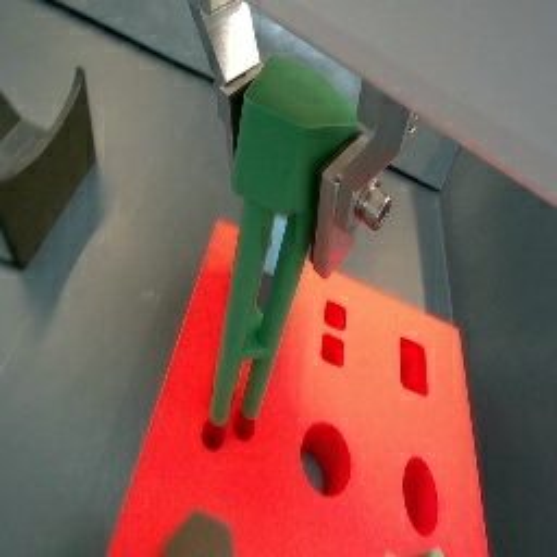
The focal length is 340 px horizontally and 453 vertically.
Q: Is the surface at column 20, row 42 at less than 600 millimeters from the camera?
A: yes
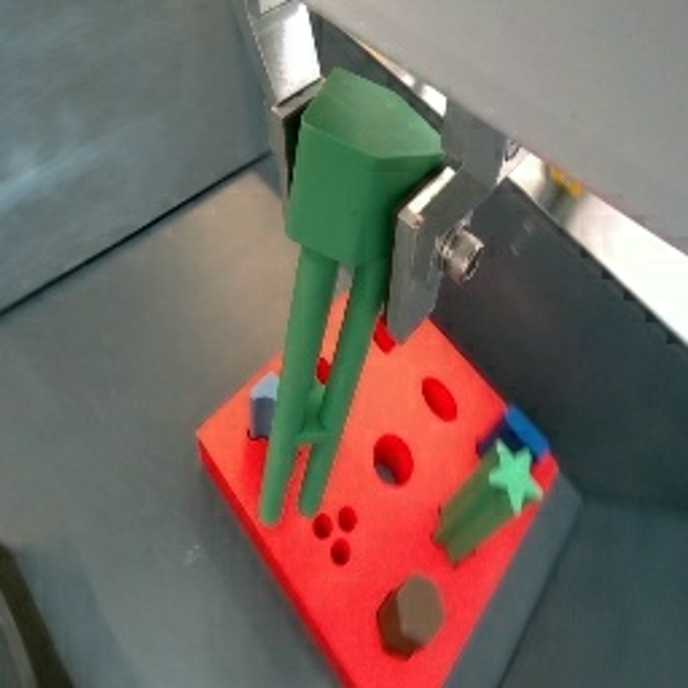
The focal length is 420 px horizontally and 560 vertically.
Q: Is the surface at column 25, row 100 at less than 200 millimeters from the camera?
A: no
